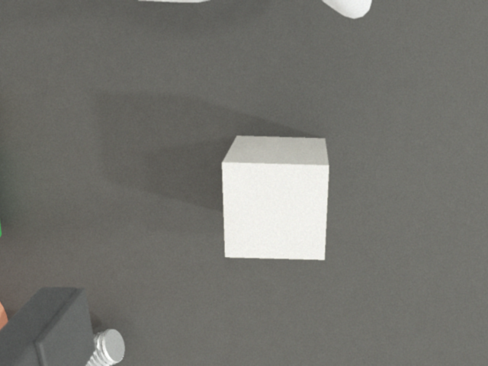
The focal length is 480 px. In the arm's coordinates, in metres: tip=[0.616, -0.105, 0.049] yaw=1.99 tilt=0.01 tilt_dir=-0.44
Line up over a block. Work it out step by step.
Block: at (275, 197)
Where the gripper would land: (303, 191)
Error right in the image ≈ -0.011 m
Error up in the image ≈ -0.003 m
Image right, in the arm's axes = (cos(yaw), sin(yaw)) = (cos(1.99), sin(1.99)) = (-0.407, 0.913)
Image up, in the arm's axes = (-sin(yaw), cos(yaw)) = (-0.913, -0.407)
Move = error right × image right + error up × image up = -0.011 × (-0.407, 0.913) + (-0.003) × (-0.913, -0.407) = (0.007, -0.009) m
Target = tip + move = (0.616, -0.105) + (0.007, -0.009) = (0.623, -0.114) m
Length of the move = √(0.007² + (-0.009)²) = 0.011 m
Already lined up (within 0.02 m)? 0.011 < 0.02, so yes
